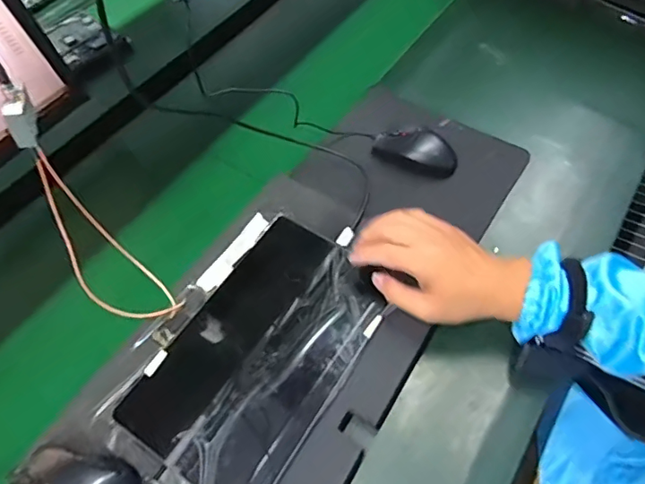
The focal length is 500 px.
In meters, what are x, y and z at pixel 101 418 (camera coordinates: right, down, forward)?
(-0.201, 0.159, 0.525)

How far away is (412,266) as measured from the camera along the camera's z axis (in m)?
0.472

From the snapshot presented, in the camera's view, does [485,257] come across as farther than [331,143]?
No

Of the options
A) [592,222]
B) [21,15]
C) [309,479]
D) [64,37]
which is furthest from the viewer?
[64,37]

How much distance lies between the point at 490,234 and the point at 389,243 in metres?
0.188

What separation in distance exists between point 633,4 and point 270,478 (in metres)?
0.767

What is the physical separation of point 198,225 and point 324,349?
1.137ft

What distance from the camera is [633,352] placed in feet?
1.393

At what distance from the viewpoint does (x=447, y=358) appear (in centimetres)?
51.9

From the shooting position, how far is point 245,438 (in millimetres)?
482

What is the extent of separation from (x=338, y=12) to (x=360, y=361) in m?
1.632

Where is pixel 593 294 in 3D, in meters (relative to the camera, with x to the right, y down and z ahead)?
(0.242, 0.047, 0.429)

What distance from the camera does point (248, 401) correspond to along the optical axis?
19.42 inches

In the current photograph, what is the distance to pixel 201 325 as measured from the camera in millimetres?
761

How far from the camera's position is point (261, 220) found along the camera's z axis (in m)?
0.600

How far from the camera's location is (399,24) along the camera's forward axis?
0.707 metres

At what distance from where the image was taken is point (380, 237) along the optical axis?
487mm

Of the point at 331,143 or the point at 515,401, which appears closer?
the point at 515,401

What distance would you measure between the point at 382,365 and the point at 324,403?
0.064 m

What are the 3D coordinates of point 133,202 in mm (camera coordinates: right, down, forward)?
(-283, -66, 810)

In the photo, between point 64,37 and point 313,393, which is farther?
point 64,37

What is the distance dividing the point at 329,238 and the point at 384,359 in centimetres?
15.6

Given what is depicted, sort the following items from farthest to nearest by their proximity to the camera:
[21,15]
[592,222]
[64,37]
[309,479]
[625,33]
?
[64,37], [625,33], [21,15], [592,222], [309,479]
